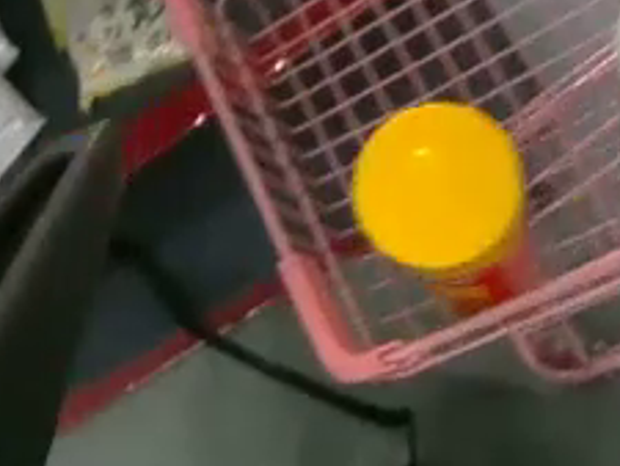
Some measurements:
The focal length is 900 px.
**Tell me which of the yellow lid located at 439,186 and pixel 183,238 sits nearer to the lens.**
yellow lid located at 439,186

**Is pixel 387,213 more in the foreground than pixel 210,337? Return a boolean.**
true

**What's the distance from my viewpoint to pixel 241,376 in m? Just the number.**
1.254

